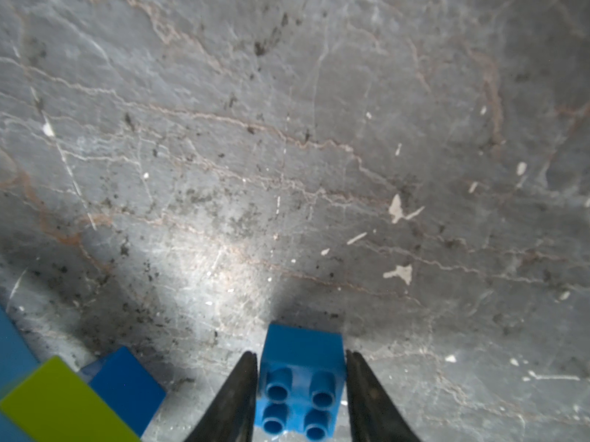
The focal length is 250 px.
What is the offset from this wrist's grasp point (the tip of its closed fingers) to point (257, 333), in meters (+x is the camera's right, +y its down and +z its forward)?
(-0.021, -0.005, 0.015)

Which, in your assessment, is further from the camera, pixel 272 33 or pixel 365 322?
pixel 365 322

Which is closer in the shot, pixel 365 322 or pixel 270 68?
pixel 270 68

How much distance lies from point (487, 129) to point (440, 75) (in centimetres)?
2.3

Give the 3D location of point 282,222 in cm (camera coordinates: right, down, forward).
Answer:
(-0.5, 0.1, 9.4)

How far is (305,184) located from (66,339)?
5.16 inches

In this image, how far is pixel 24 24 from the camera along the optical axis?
8.3 cm

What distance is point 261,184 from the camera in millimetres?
91

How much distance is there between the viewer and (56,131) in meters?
0.092

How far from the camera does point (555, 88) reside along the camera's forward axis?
0.074 meters

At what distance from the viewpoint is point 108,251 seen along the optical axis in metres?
0.104

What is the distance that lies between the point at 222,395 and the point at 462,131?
10.7 centimetres

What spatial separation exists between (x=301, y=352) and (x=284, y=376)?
0.010 m

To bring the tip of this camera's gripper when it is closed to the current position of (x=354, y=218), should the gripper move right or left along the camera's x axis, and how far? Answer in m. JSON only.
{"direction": "right", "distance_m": 0.017}

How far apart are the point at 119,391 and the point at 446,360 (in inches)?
5.65

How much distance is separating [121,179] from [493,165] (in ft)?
0.436

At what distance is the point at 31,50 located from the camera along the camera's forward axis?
85 mm

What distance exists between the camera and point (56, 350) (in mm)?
122

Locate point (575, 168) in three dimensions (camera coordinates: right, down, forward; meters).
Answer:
(0.095, -0.016, 0.080)

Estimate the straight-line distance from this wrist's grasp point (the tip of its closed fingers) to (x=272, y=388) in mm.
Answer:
15

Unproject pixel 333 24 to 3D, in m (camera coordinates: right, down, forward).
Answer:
(0.012, -0.056, 0.075)

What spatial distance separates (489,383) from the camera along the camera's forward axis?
108 millimetres

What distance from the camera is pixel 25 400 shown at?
0.086m

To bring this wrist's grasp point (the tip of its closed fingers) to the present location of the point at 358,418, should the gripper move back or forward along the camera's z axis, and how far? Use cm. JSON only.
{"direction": "back", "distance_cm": 1.9}
